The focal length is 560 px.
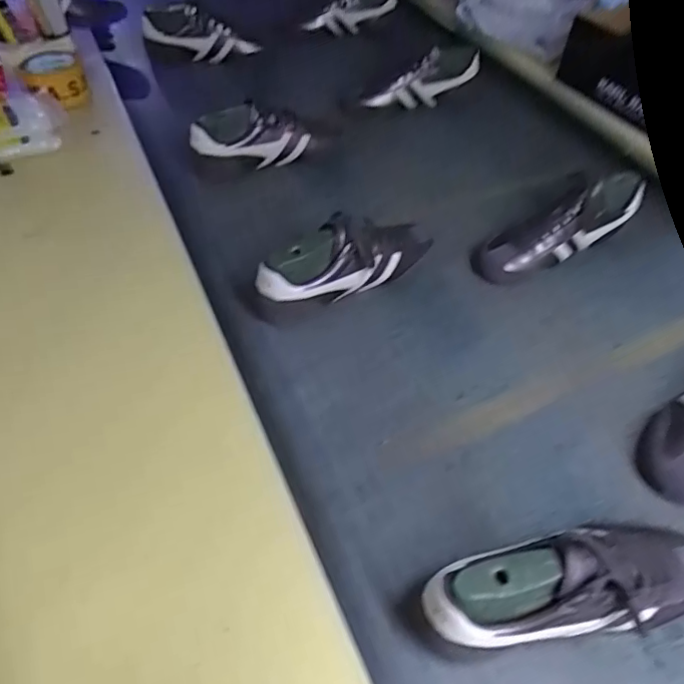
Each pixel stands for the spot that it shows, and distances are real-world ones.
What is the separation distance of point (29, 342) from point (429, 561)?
56.5 centimetres

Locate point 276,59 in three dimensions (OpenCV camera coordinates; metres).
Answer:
(-0.136, -0.586, 1.165)

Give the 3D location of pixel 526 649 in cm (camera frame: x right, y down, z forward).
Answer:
(15.9, 26.5, 48.3)

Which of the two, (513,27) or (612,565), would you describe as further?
(513,27)

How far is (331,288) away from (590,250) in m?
0.384

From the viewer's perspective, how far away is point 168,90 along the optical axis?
121.3 centimetres

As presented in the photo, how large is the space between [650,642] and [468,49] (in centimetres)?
96.1

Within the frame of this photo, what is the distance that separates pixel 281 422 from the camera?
0.618 meters

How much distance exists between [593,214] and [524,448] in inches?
13.73

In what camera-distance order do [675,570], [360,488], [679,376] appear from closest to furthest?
[675,570]
[360,488]
[679,376]

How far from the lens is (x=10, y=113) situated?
829 mm

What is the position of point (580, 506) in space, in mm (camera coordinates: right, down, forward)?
(242, 167, 569)

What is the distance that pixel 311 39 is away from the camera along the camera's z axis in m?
1.155

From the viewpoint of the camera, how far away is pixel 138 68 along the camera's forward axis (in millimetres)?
1203

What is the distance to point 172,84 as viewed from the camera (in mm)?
1198

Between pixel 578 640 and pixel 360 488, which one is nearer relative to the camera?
pixel 578 640

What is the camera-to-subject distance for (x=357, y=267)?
0.706 meters

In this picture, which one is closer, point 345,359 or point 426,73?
point 345,359

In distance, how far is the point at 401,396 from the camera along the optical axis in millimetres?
654

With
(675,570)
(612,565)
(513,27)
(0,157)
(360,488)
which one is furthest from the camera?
(513,27)

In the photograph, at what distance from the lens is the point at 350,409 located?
2.080 ft

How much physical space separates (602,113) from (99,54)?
3.310 feet

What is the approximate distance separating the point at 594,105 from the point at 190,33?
2.552 feet
